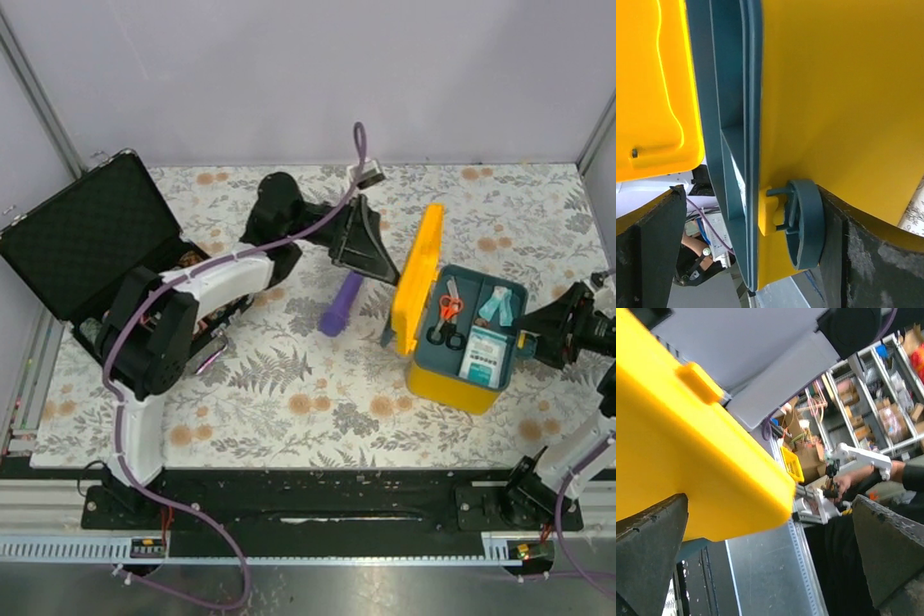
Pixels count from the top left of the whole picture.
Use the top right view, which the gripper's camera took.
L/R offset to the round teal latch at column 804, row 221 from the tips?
2.5 centimeters to the right
